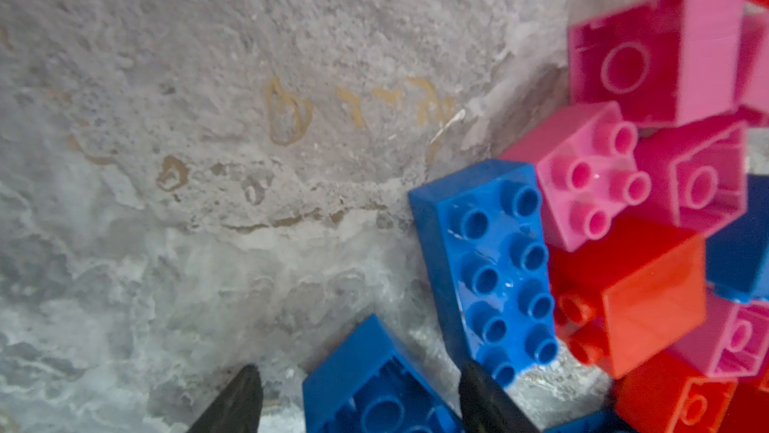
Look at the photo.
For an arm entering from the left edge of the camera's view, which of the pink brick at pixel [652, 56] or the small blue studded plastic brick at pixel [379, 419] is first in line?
the small blue studded plastic brick
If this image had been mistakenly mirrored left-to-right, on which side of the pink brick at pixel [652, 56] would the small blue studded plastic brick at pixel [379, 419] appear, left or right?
right
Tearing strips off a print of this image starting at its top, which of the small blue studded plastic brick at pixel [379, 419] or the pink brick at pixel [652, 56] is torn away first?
the pink brick
